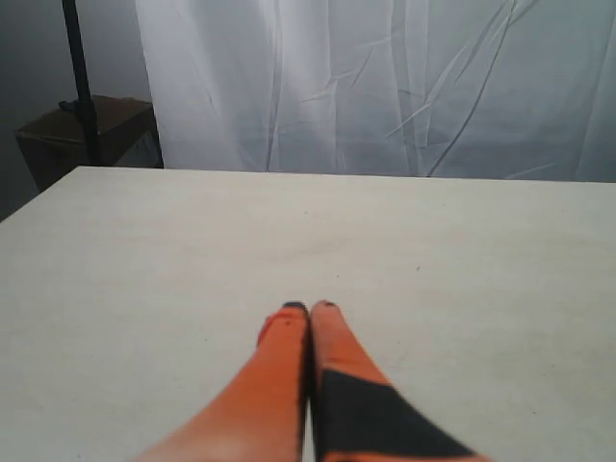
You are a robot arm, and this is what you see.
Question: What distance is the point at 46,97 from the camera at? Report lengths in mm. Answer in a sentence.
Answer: From the viewpoint of this photo, the point at 46,97 is 905 mm away.

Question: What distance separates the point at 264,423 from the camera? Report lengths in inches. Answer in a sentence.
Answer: The point at 264,423 appears at a camera distance of 2.6 in.

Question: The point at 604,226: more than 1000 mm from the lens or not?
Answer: no

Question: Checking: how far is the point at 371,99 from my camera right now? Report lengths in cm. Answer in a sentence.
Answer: The distance from the camera to the point at 371,99 is 76.0 cm.

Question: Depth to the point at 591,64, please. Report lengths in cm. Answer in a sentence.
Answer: The point at 591,64 appears at a camera distance of 70.5 cm.

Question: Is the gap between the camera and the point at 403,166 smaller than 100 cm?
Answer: yes

